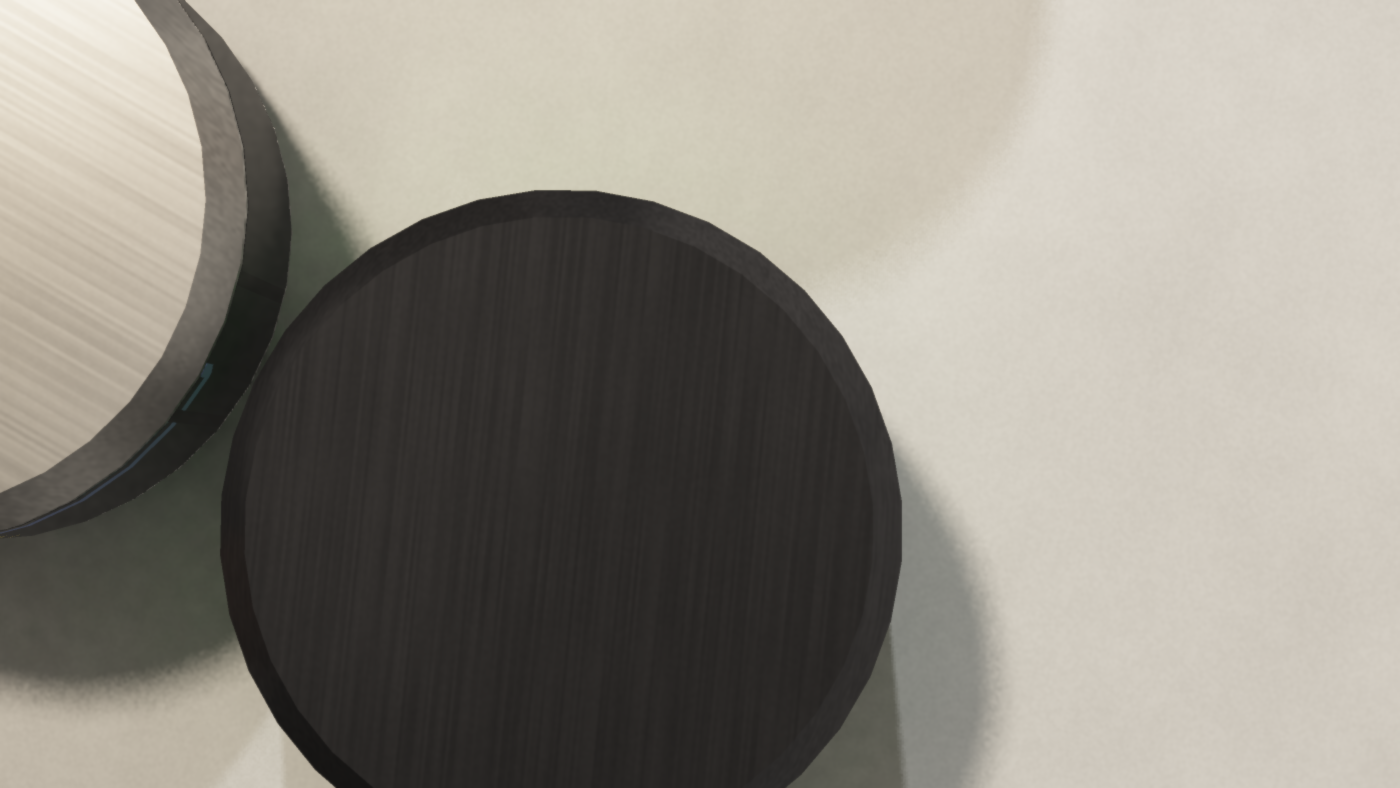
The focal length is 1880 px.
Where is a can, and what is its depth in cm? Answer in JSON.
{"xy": [561, 508], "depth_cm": 23.0}
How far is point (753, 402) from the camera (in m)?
0.230
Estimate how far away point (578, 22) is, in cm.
26.8
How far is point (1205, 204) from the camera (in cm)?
26.7
